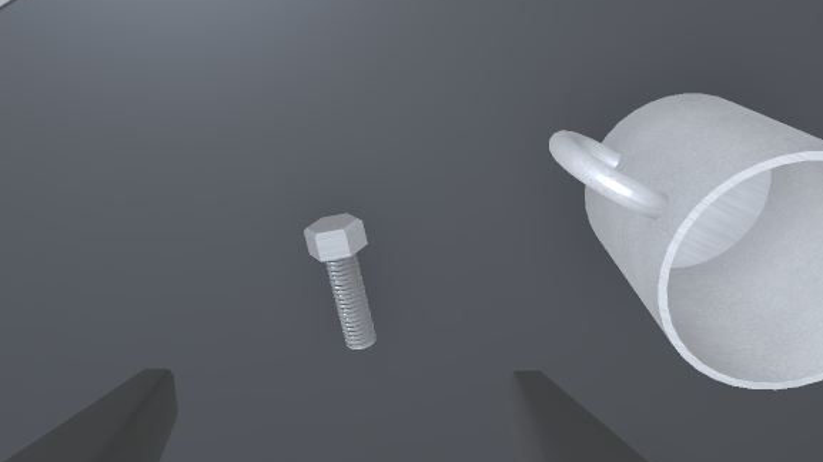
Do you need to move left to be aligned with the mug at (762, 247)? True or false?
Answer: False
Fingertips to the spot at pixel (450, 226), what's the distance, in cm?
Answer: 20.4 centimetres
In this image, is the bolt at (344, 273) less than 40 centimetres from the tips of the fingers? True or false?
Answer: True
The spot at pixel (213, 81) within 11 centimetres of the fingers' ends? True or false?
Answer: False
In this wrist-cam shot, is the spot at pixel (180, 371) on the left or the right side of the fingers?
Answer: Left
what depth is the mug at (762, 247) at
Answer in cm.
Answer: 31.6 centimetres
